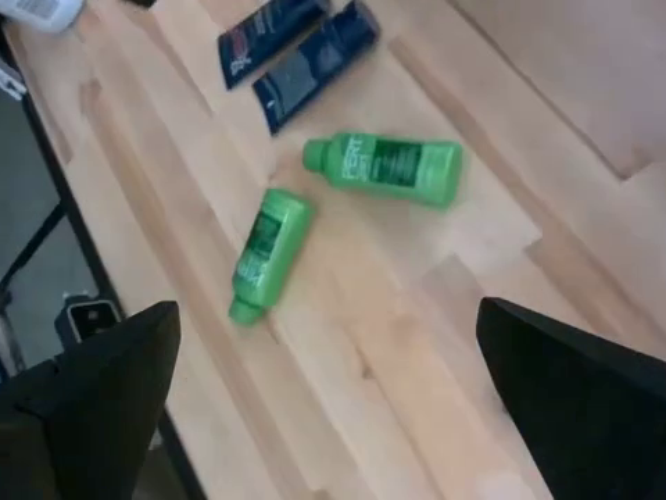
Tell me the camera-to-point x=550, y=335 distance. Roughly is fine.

0.09 m.

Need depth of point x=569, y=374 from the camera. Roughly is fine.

0.08 m.

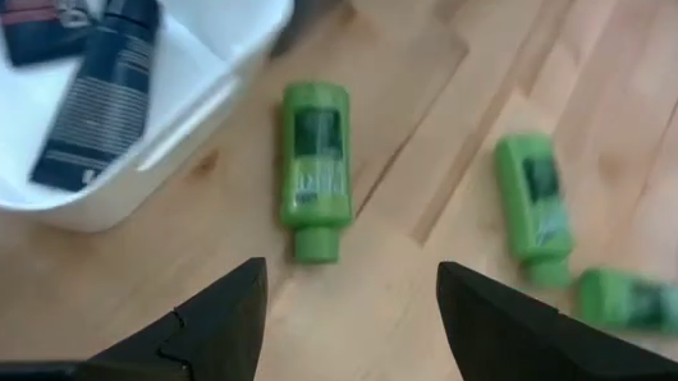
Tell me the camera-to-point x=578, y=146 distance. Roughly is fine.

0.33 m.

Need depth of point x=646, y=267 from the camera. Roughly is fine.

0.32 m.

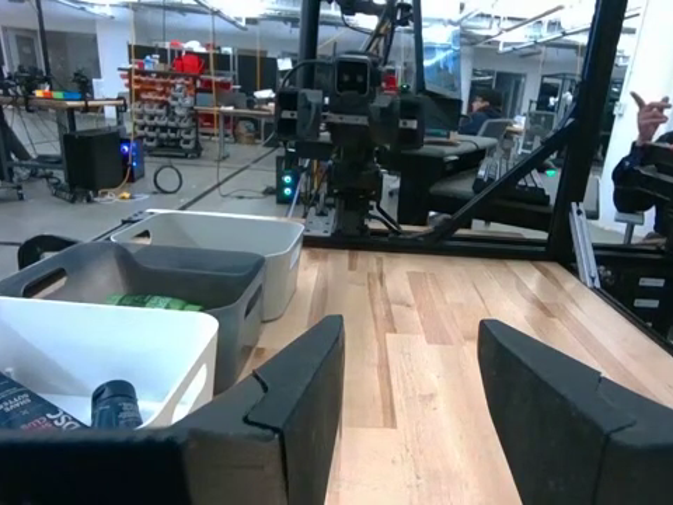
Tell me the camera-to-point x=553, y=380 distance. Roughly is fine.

0.07 m.

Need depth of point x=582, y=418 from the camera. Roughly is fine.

0.06 m.

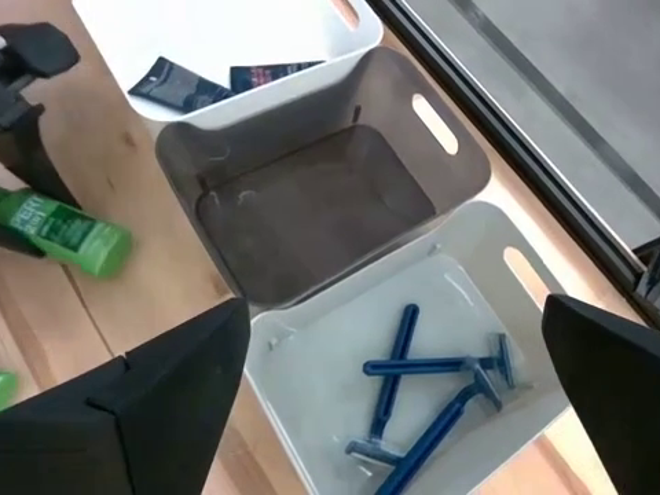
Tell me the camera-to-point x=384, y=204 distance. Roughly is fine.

0.38 m.

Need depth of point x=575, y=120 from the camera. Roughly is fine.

1.61 m.

